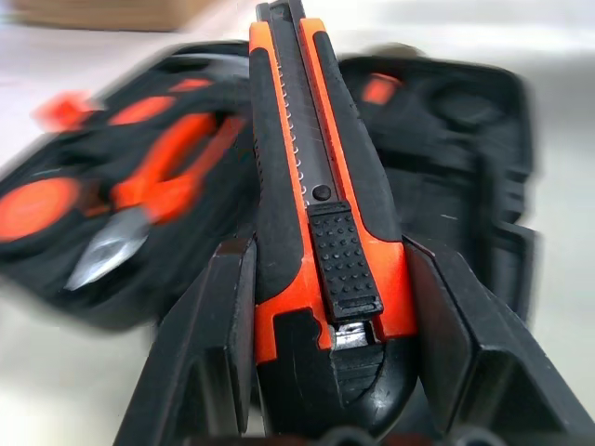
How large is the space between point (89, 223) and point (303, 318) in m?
0.151

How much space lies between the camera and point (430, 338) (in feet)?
0.246

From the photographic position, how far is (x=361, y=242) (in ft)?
0.300

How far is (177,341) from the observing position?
0.204 ft

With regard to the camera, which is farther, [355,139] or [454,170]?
[454,170]

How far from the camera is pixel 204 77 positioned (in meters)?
0.285

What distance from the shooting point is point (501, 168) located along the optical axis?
0.629 ft

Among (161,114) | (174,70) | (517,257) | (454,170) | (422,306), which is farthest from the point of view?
(174,70)

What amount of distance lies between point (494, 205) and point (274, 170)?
11.8cm

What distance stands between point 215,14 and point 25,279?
1.295 ft

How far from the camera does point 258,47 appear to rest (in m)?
0.159

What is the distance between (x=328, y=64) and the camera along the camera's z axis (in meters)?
0.147

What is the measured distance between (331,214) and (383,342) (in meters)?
0.035

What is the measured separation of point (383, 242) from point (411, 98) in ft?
0.594

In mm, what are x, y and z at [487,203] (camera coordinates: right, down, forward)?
(91, -10, 179)

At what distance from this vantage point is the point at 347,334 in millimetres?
82

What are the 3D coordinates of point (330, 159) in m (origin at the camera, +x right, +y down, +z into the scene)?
(0.010, -0.020, 0.117)

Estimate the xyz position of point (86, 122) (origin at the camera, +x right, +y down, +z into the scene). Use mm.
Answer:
(-144, -69, 251)

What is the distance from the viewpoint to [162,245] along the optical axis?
0.177 m

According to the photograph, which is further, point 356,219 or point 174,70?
point 174,70

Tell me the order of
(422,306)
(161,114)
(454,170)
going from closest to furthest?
(422,306) < (454,170) < (161,114)

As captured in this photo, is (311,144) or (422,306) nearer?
(422,306)

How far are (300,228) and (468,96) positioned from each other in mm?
204
